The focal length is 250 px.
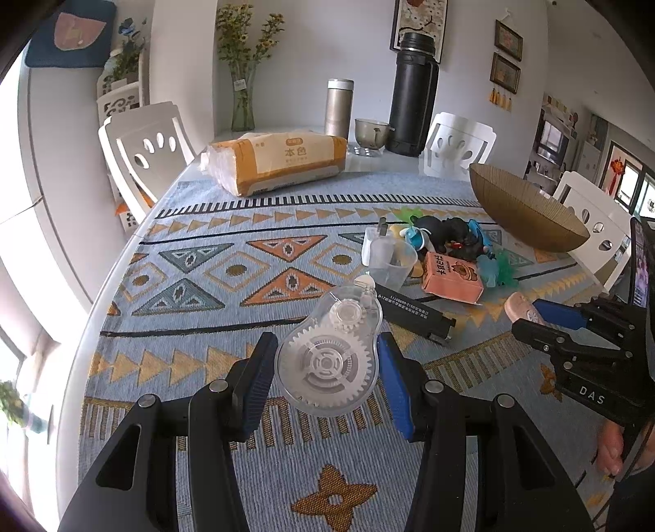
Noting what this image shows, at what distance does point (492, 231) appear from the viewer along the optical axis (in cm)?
33.0

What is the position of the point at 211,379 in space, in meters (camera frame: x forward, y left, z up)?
(0.137, 0.071, -0.067)

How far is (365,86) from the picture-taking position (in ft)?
2.729

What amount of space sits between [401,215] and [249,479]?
331 mm

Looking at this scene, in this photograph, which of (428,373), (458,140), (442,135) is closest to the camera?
(428,373)

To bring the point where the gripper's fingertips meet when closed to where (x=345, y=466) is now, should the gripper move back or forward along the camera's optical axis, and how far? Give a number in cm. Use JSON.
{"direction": "back", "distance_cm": 2.5}

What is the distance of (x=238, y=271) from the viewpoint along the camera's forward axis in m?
0.216

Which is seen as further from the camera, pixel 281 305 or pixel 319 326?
pixel 281 305

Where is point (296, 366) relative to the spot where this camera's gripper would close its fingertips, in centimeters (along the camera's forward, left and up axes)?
(-1.8, 1.3, -0.9)

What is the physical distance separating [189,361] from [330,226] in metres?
0.206

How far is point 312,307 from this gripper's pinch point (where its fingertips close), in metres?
0.063

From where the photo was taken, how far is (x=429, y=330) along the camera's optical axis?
16.9 centimetres

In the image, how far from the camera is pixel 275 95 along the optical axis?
78.6cm

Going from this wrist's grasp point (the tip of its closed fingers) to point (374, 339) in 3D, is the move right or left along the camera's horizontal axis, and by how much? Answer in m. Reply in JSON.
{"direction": "right", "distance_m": 0.025}

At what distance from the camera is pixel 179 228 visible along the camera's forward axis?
0.263 meters

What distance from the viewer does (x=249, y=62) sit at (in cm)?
65.2

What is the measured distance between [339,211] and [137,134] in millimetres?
560

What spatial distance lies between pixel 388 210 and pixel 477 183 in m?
0.161

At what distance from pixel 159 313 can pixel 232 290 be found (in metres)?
0.066

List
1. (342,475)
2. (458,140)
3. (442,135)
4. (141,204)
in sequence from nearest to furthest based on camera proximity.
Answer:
(342,475), (141,204), (458,140), (442,135)

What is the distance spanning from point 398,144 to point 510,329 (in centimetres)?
61.1

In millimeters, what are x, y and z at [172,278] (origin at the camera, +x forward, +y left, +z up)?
(200, 139, -5)

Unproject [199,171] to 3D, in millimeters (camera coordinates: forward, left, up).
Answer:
(417, 242, 198)

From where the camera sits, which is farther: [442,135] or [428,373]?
[442,135]

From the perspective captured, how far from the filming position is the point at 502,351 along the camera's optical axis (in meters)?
0.165

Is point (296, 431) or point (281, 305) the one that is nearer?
point (296, 431)

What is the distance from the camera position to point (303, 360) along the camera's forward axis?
0.374 ft
